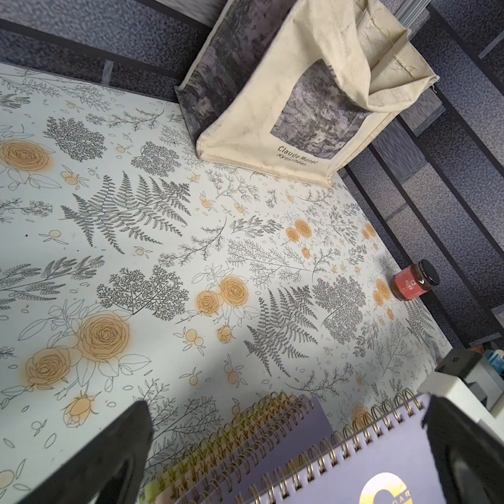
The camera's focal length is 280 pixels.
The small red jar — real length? ~94 millimetres
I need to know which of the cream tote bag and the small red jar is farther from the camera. the small red jar
